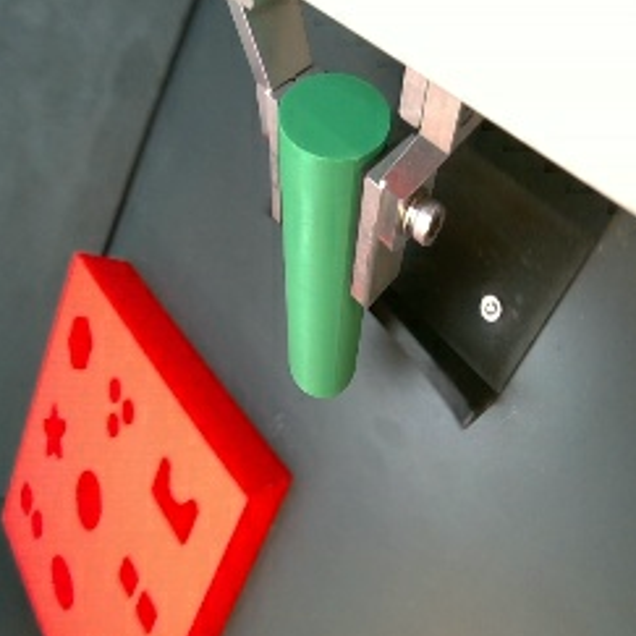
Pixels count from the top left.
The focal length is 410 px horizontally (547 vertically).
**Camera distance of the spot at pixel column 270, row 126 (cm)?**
14.1 centimeters

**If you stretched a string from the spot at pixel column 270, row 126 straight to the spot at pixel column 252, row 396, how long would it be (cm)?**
18.8 centimeters

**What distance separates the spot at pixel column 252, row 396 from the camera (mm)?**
301 millimeters

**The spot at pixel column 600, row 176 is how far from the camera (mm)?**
66 millimeters

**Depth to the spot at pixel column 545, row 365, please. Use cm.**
20.7 centimeters

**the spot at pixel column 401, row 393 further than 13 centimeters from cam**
yes

